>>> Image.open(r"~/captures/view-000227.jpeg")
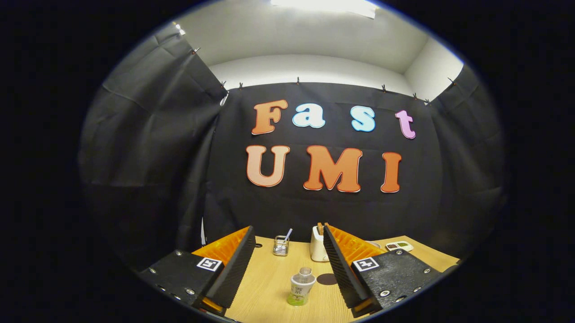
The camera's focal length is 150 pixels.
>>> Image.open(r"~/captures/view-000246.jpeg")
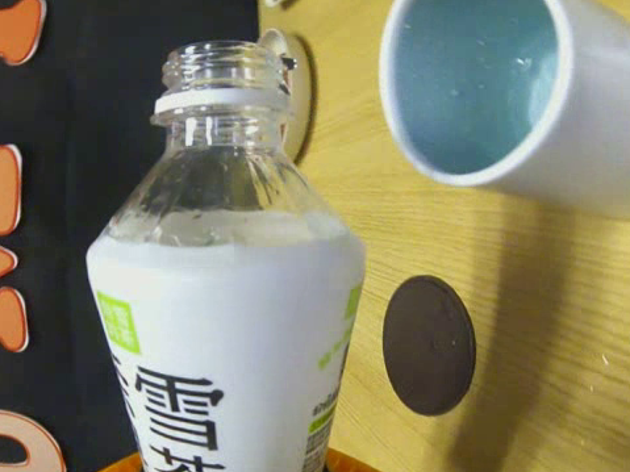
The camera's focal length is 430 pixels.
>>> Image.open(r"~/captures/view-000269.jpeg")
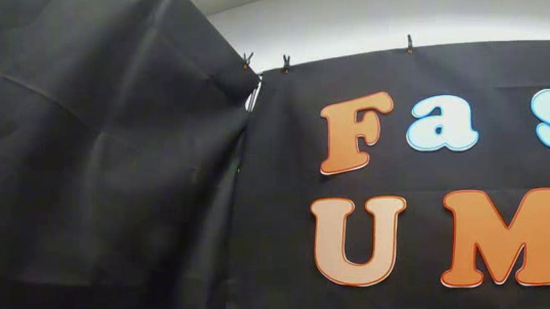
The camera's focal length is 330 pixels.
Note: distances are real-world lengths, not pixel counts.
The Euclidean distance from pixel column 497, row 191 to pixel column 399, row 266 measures 14.4 inches.
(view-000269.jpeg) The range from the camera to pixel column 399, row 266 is 31.5 inches.
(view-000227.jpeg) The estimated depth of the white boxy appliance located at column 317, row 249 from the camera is 20.9 inches.
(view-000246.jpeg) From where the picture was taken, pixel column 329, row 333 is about 3.4 inches away.
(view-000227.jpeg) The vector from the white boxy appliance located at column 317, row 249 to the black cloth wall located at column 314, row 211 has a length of 12.1 inches.
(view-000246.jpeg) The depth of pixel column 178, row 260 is 2.8 inches.
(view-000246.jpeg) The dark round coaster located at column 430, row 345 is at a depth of 11.7 inches.
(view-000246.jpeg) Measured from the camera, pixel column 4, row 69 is 19.5 inches away.
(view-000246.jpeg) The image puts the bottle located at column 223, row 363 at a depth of 2.9 inches.
